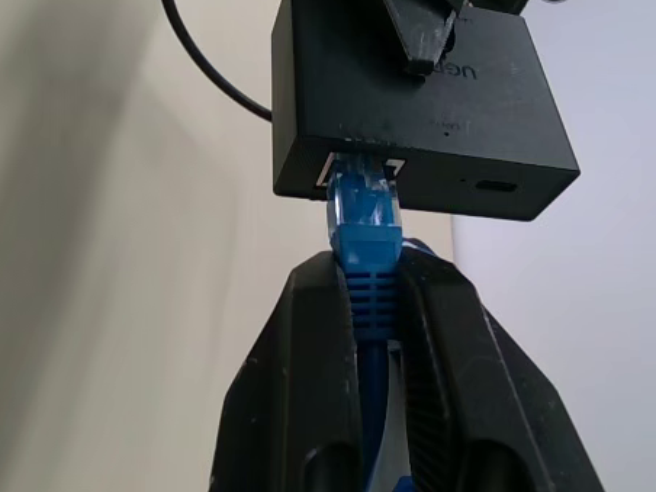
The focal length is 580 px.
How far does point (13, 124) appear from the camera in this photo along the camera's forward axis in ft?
0.688

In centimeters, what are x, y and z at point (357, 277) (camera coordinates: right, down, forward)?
(0.5, 0.5, 9.1)

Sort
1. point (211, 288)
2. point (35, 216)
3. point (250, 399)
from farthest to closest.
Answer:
1. point (211, 288)
2. point (35, 216)
3. point (250, 399)

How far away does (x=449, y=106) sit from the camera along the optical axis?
109 mm

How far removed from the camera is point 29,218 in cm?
20.8

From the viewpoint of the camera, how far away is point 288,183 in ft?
0.341

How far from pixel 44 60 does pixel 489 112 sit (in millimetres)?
197

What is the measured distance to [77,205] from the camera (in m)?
0.230

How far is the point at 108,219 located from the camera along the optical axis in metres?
0.244

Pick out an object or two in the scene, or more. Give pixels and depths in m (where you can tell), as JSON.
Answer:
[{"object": "box", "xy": [418, 109], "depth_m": 0.104}, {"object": "blue Ethernet cable", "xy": [363, 232]}]

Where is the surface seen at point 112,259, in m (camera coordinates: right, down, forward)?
(-0.092, 0.006, 0.241)

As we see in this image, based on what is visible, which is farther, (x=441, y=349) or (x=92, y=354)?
(x=92, y=354)

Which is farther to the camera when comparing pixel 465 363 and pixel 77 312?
pixel 77 312

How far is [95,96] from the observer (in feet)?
0.828

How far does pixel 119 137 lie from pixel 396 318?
0.211m

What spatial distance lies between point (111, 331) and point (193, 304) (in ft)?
0.182

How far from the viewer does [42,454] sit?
0.634 ft

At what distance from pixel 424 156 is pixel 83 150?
0.608ft
